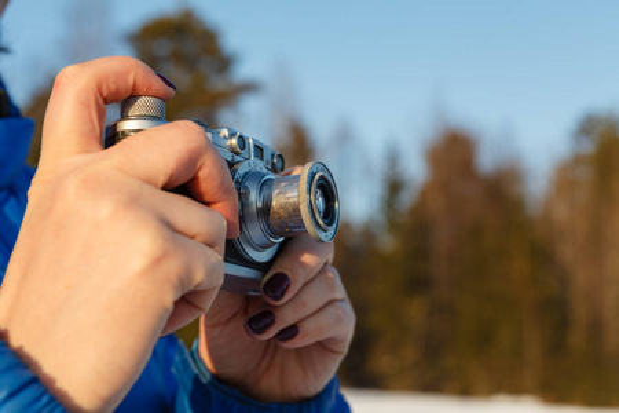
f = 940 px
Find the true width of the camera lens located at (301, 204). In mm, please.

34 mm

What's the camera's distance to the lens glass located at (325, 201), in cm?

41.3 cm

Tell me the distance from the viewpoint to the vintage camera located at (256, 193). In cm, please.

40.4 cm

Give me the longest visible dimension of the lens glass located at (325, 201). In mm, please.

22 mm

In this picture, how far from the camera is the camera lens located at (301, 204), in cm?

39.3 cm

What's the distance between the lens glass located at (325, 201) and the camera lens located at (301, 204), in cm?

2.3 cm

